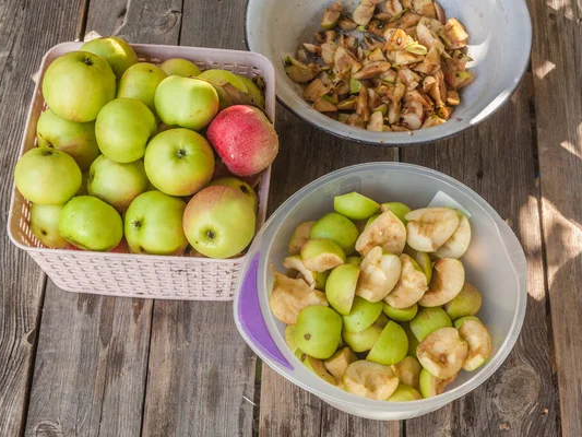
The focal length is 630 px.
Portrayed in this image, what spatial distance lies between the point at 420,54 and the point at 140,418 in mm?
853

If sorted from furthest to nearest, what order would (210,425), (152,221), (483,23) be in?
(483,23)
(210,425)
(152,221)

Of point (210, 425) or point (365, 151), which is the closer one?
point (210, 425)

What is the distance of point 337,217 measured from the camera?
104cm

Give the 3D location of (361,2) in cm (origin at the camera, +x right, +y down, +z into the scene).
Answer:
(15, -46, 133)

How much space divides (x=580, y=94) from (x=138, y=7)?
1.00m

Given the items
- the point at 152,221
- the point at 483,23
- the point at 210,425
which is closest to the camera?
the point at 152,221

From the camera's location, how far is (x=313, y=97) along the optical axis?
4.04ft

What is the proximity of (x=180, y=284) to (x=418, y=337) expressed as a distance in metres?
0.40

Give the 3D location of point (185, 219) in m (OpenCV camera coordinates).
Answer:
(-0.15, 0.00, 0.91)

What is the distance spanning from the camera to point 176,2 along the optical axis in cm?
141

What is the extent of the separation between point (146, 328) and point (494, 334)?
23.7 inches

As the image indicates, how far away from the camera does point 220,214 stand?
0.88 m

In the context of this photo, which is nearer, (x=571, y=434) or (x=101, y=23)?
(x=571, y=434)

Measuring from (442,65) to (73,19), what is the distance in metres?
0.81

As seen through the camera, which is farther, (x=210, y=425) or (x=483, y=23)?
(x=483, y=23)

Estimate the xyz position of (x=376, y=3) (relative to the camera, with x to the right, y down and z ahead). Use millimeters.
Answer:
(180, -454, 1329)

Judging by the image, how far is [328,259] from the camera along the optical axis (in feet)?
3.25

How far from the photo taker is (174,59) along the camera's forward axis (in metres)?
1.06

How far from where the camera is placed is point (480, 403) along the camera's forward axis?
1118 mm

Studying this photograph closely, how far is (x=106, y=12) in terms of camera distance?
1389mm

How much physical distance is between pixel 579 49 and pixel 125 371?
1.19 metres

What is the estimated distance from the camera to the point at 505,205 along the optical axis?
127cm
